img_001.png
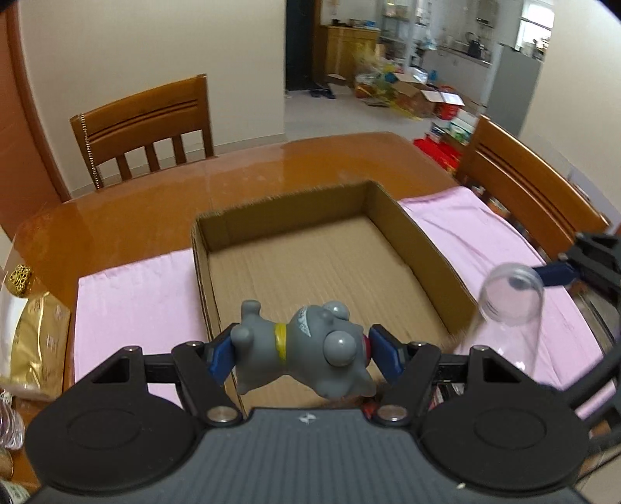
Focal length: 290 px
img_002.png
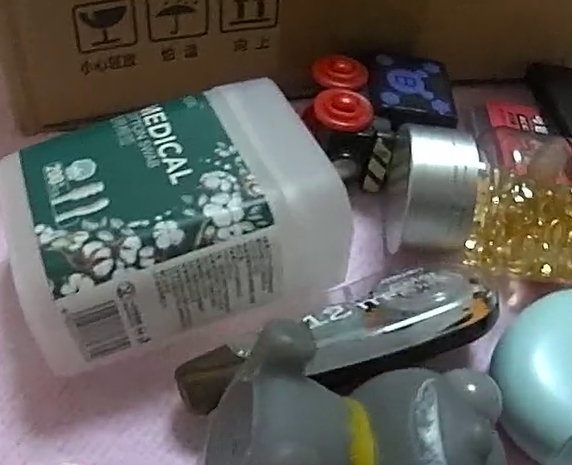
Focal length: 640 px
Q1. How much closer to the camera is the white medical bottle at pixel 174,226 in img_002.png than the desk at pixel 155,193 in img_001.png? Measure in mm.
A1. 324 millimetres

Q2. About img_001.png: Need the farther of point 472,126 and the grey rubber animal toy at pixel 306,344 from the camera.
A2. point 472,126

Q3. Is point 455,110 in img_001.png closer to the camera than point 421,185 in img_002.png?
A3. no

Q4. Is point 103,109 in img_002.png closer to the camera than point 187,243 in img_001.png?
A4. yes

